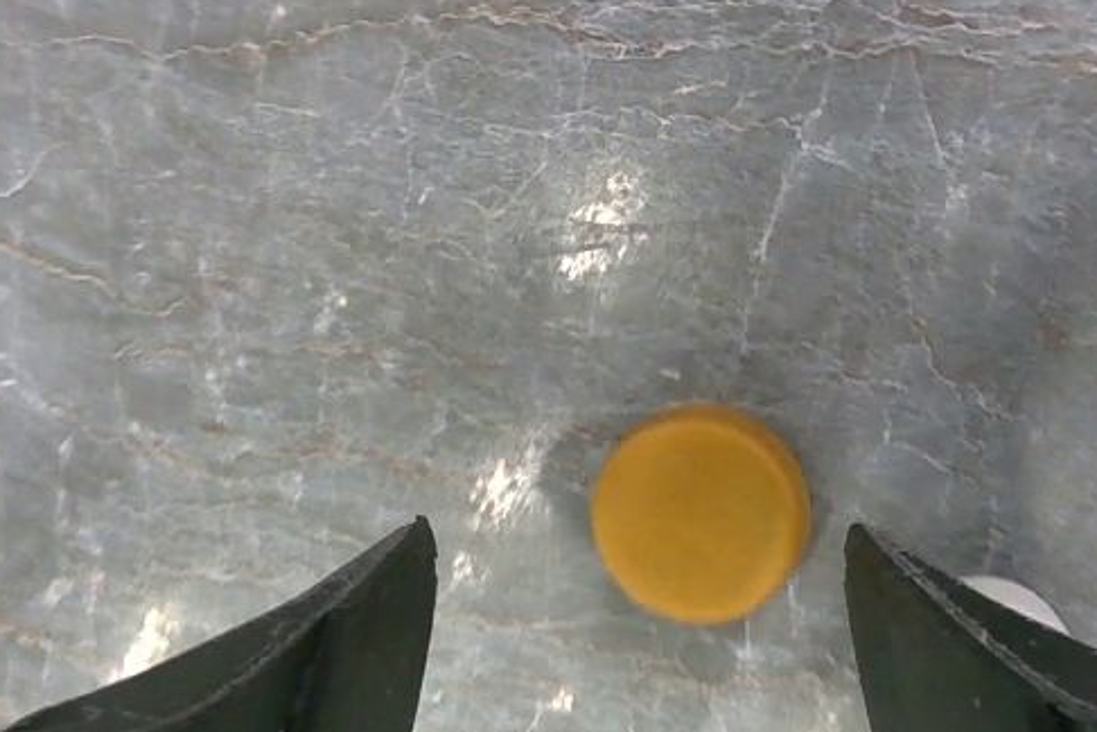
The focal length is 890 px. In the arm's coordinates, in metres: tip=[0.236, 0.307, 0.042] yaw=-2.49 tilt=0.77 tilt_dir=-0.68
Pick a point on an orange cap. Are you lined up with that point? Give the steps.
Orange cap: pixel (700, 513)
Spot straight below the gripper: (660, 527)
Offset right in the picture ≈ 0.007 m
Offset up in the picture ≈ 0.003 m
Picture right, in the arm's axes = (cos(yaw), sin(yaw)) = (cos(-2.49), sin(-2.49)) = (-0.795, -0.606)
Picture up, in the arm's axes = (-sin(yaw), cos(yaw)) = (0.606, -0.795)
Move = offset right * picture right + offset up * picture up = 0.007 * (-0.795, -0.606) + 0.003 * (0.606, -0.795) = (-0.004, -0.007) m
Goal = tip + move = (0.236, 0.307) + (-0.004, -0.007) = (0.232, 0.300) m
Length of the move = sqrt((-0.004)^2 + (-0.007)^2) = 0.008 m
Lined up (within 0.02 m)? 0.008 < 0.02, so yes
